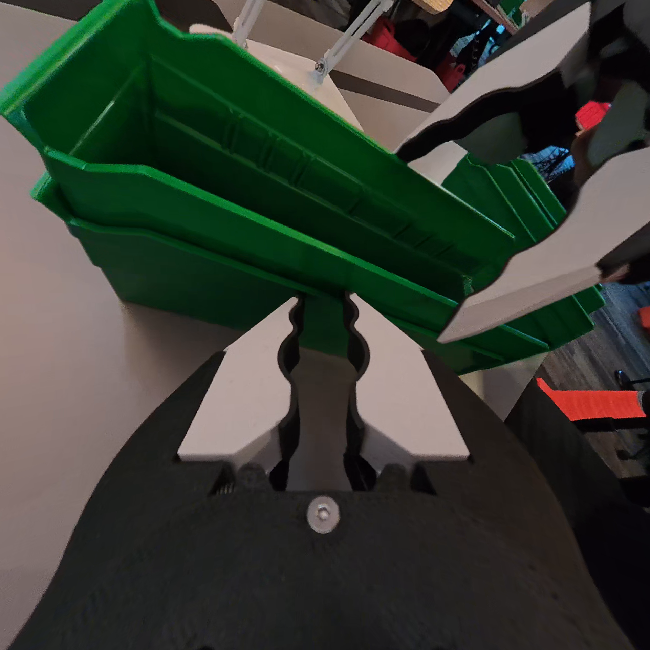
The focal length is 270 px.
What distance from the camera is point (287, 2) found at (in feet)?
6.94

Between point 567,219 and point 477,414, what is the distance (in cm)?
8.7

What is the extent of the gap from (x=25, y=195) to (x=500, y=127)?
305 millimetres

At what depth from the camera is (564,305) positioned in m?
0.35

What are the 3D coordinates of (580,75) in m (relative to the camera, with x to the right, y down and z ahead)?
(0.114, -0.112, 0.122)

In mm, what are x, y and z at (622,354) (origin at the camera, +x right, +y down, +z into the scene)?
(3074, 310, 2819)

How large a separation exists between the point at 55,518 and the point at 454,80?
402.7cm

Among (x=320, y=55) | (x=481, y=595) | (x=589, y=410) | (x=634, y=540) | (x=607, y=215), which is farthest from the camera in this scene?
(x=589, y=410)

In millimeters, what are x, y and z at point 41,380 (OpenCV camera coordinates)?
(-162, 31, 156)

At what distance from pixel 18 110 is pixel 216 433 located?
0.11 metres

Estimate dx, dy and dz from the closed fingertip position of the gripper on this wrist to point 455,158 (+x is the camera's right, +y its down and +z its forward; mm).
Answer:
(293, -359, 462)

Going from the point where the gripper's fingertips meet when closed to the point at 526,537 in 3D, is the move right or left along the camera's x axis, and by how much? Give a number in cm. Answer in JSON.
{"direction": "right", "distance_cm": 3.6}

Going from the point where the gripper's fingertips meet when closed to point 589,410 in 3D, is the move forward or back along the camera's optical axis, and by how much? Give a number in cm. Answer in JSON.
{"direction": "forward", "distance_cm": 132.7}

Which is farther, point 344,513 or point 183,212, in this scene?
point 183,212

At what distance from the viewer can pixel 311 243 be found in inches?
4.61

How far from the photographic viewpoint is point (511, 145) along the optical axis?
0.16 metres

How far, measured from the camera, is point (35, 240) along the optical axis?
0.18 meters

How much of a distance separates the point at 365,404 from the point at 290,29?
2.159 feet

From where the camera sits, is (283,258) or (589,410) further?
(589,410)

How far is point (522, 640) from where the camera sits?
3.7cm

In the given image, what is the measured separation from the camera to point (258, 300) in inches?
6.40

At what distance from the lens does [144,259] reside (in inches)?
5.18

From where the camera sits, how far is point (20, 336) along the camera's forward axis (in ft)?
0.52

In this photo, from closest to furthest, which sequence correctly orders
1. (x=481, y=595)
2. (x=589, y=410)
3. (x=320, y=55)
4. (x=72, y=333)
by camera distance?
(x=481, y=595), (x=72, y=333), (x=320, y=55), (x=589, y=410)

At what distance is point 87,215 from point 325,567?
14.0cm

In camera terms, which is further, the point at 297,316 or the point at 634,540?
the point at 634,540

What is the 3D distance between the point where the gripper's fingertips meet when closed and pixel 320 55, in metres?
0.57
